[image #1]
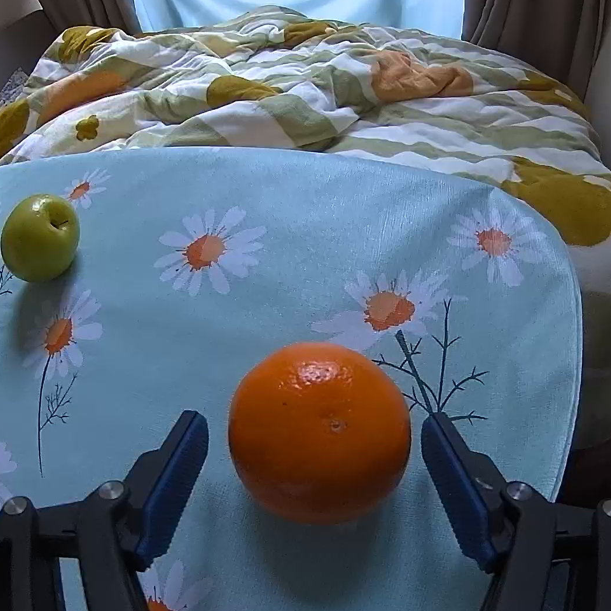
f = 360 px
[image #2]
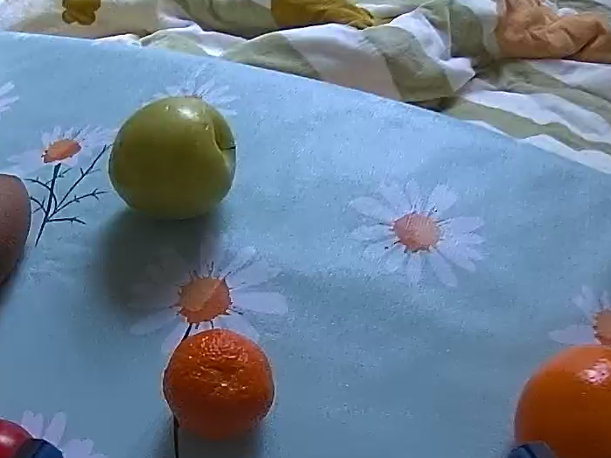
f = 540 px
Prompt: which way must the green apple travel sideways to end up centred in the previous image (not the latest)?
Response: right

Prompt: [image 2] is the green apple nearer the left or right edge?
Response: left

